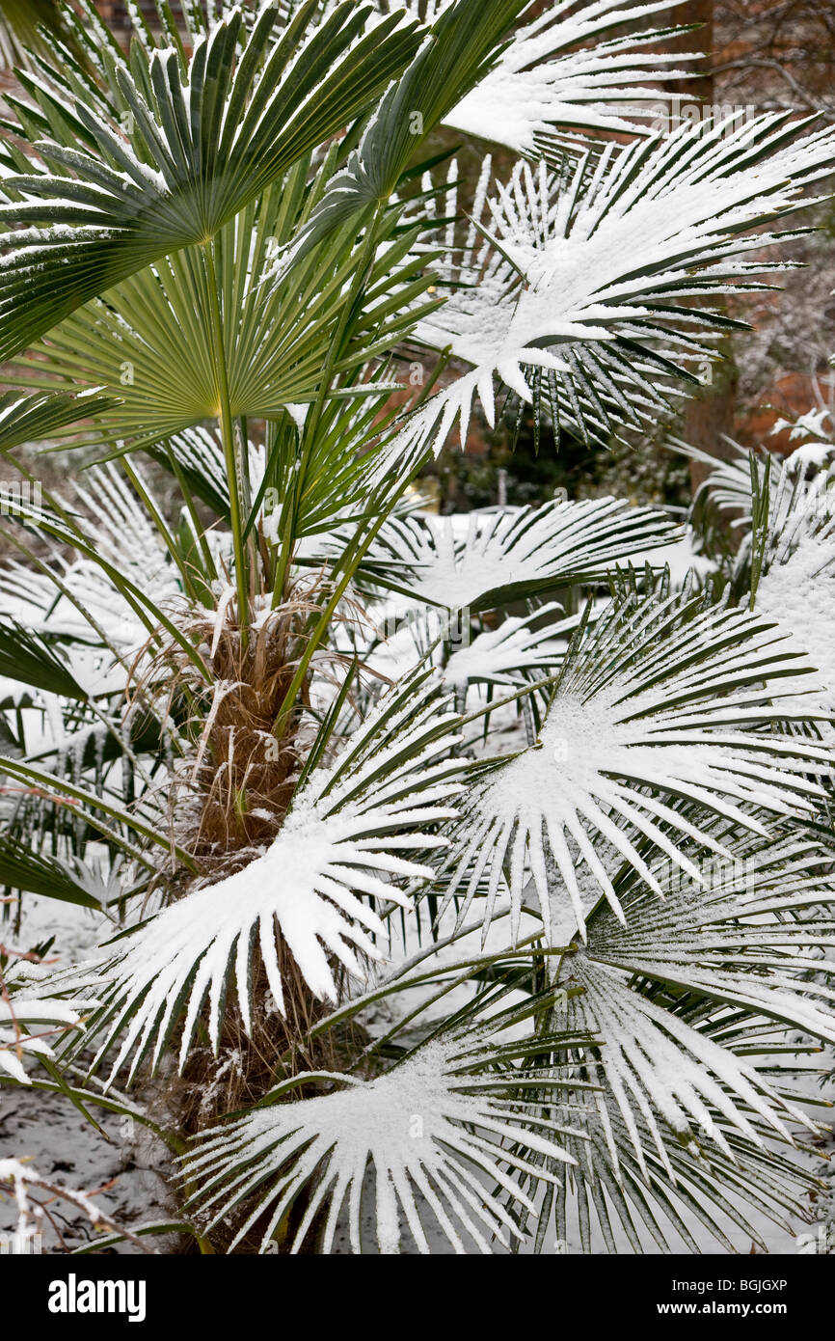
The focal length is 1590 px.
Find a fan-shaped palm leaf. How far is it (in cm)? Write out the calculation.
Position in the image: (402, 1142)
Edges: (193, 1180), (555, 1124)
Span in the image = √((555 - 193)² + (1180 - 1124)²) = 366 px
Actual span ≈ 53.6 cm
Distance = focal length · actual span / span in the image = 1590 · 53.6 / 366 = 232.9 cm
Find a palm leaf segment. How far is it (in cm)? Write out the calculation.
Position in the image: (295, 884)
Edges: (98, 1061), (456, 719)
Span in the image = √((456 - 98)² + (1061 - 719)²) = 495 px
Actual span ≈ 67.9 cm
Distance = focal length · actual span / span in the image = 1590 · 67.9 / 495 = 218.1 cm
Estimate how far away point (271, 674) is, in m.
2.681
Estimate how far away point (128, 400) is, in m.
2.678
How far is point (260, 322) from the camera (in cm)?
260.0
